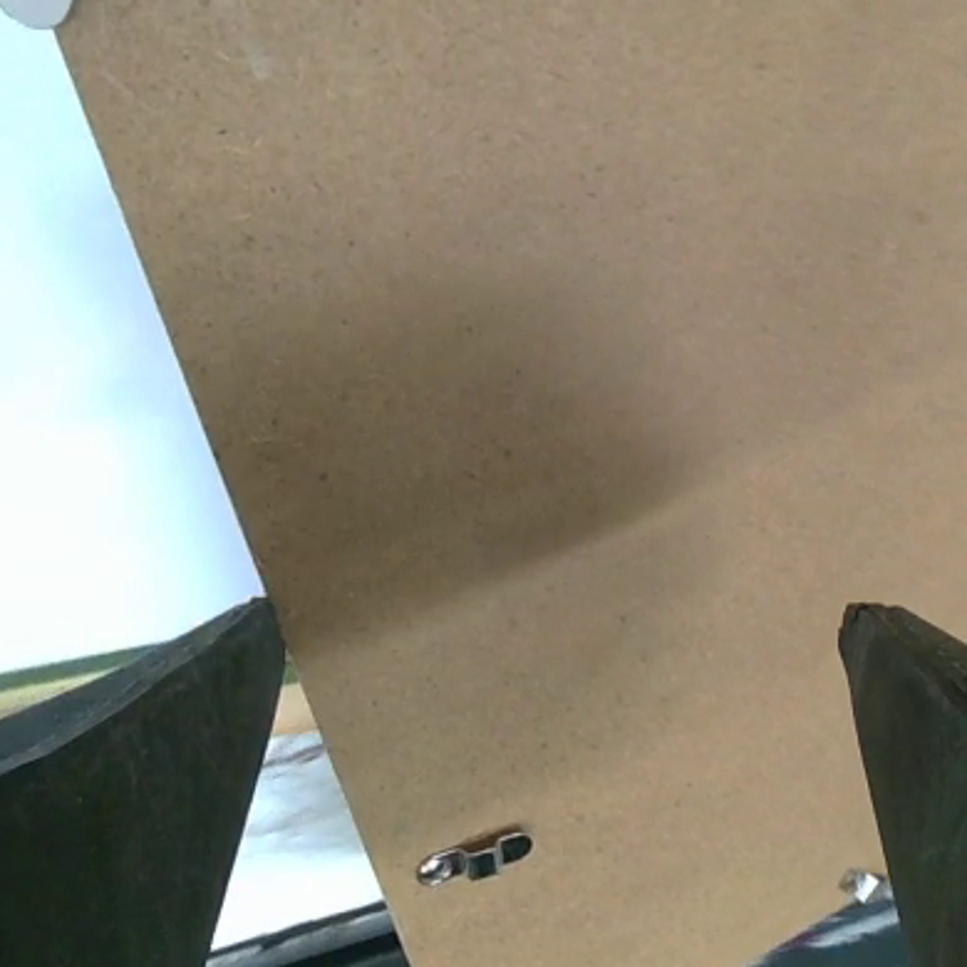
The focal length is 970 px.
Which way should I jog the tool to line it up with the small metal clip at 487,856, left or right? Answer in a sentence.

I'm going with left.

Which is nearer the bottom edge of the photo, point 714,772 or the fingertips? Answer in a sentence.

Point 714,772 is closer to the bottom edge than the fingertips.

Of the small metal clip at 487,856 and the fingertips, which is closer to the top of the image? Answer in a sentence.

The fingertips are closer to the top edge than the small metal clip at 487,856.

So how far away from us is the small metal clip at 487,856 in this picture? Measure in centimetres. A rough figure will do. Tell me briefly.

Estimated at 19 cm.

